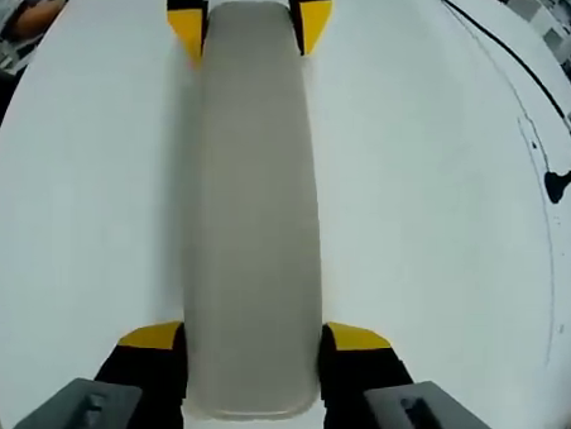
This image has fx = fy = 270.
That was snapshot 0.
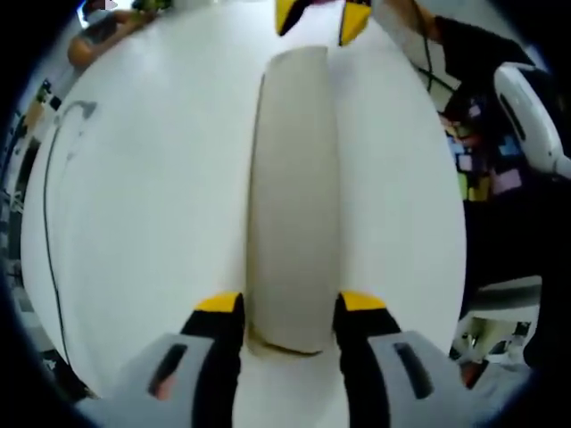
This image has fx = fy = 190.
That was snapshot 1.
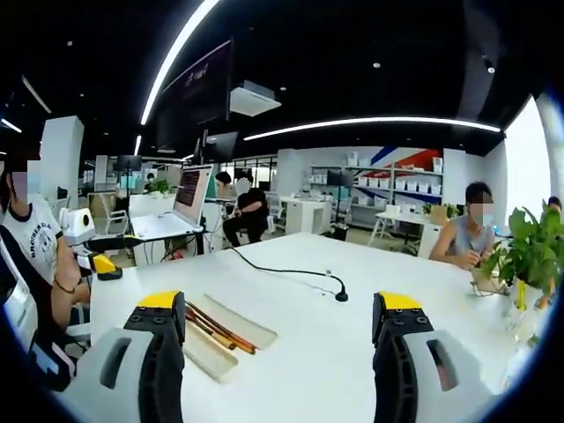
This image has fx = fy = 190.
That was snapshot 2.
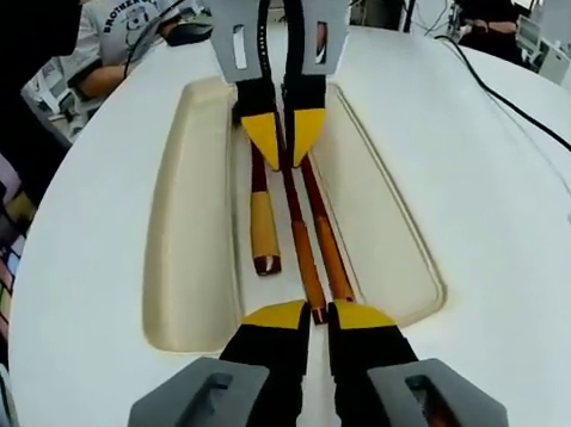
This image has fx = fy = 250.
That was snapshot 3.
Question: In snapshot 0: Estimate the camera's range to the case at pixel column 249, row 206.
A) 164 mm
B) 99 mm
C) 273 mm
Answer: B

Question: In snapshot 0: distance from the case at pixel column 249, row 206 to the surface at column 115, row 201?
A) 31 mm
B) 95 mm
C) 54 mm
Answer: B

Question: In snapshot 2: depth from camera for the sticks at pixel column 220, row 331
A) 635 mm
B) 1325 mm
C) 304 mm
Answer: C

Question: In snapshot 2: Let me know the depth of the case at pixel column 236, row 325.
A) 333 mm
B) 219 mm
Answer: A

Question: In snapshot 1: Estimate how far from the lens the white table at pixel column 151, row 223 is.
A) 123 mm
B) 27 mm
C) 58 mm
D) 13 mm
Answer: A

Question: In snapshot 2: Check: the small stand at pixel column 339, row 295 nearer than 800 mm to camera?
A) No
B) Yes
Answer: B

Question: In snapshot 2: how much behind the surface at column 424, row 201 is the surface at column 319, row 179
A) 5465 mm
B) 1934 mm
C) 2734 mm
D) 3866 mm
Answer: B

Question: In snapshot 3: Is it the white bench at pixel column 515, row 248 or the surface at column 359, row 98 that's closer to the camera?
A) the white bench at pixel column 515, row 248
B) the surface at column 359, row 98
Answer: A

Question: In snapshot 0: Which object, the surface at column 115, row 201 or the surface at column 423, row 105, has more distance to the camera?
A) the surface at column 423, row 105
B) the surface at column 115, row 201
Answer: A

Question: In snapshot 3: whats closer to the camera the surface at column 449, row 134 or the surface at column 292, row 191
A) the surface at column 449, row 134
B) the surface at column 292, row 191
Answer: B

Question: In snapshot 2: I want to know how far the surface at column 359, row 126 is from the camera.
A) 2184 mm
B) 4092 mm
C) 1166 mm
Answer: B

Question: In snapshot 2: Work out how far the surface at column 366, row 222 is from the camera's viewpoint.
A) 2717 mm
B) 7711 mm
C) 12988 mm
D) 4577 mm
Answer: D

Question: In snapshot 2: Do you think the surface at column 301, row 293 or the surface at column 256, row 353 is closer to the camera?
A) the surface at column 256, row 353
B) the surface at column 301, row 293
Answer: A

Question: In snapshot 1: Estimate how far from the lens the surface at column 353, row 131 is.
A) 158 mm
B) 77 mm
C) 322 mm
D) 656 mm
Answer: A

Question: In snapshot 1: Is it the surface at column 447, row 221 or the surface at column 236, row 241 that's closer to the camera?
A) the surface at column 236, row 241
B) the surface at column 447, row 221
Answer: A

